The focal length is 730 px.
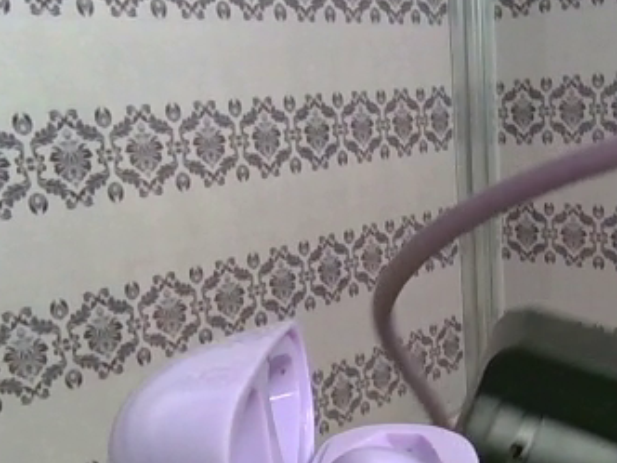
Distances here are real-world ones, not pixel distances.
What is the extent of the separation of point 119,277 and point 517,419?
0.458 meters

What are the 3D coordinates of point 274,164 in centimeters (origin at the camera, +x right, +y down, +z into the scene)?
(-2.9, -5.9, 68.3)

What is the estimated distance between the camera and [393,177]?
78.5 centimetres

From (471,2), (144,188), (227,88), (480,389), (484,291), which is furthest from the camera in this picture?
(484,291)

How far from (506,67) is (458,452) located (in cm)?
78.1

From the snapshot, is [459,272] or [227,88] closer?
[227,88]

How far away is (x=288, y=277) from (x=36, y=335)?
236 millimetres

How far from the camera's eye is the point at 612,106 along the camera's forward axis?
72.1 cm

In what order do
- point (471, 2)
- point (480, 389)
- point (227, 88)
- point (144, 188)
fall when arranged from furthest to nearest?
1. point (471, 2)
2. point (227, 88)
3. point (144, 188)
4. point (480, 389)

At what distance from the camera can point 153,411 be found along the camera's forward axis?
0.064 metres

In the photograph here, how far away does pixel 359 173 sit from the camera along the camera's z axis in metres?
0.752

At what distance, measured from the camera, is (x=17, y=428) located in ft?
1.788

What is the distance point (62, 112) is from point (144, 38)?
0.089 m

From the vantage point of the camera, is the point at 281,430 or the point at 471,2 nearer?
the point at 281,430

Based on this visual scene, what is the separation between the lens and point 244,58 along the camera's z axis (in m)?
0.656

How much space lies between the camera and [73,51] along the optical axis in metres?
0.563

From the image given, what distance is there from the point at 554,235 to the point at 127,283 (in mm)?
464

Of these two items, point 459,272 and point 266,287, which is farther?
point 459,272

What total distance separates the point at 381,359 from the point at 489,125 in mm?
293

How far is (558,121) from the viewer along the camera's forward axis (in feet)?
2.530

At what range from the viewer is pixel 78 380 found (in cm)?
57.4

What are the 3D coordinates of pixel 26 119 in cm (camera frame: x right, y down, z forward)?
(-19.5, -7.6, 54.3)

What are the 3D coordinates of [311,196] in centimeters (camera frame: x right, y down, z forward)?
(0.4, -3.3, 71.3)
